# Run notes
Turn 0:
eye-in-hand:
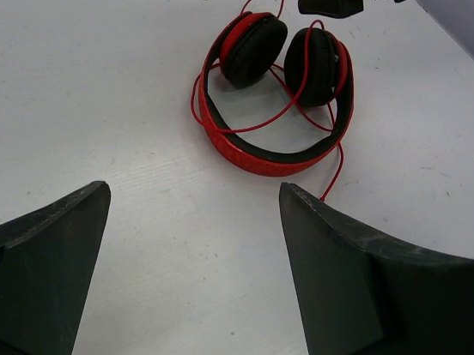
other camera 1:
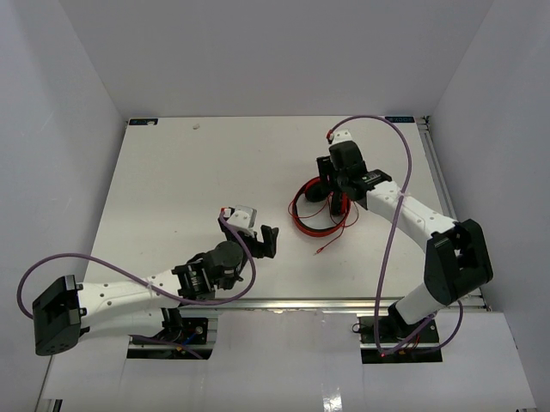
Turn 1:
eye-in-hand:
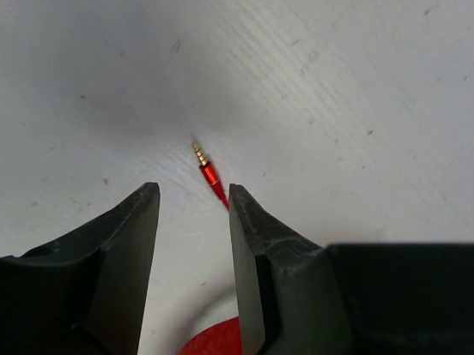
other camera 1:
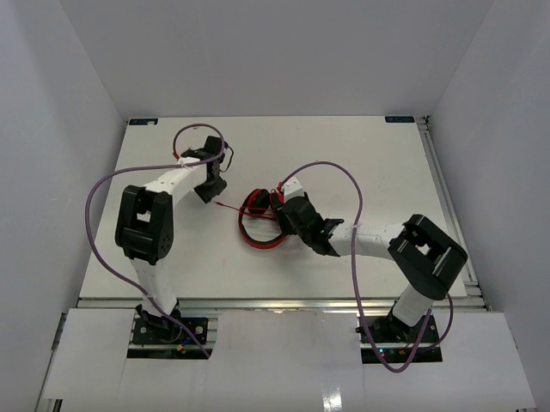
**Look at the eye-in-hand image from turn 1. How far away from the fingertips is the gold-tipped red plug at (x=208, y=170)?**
Approx. 1.5 inches

